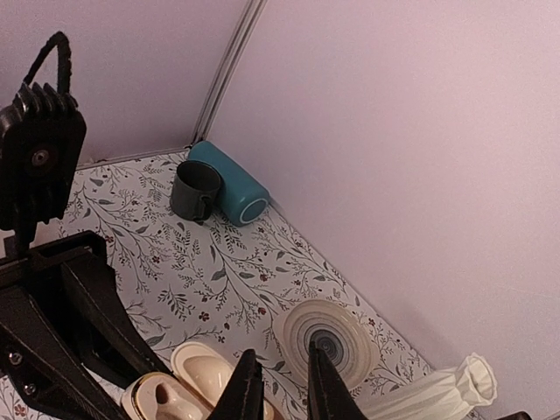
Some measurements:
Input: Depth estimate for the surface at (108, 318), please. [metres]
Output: 0.103 m
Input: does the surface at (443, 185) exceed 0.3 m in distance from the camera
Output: yes
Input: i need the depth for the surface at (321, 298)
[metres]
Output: 0.581 m
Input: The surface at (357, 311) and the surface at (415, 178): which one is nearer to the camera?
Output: the surface at (415, 178)
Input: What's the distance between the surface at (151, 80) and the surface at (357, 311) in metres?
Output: 0.682 m
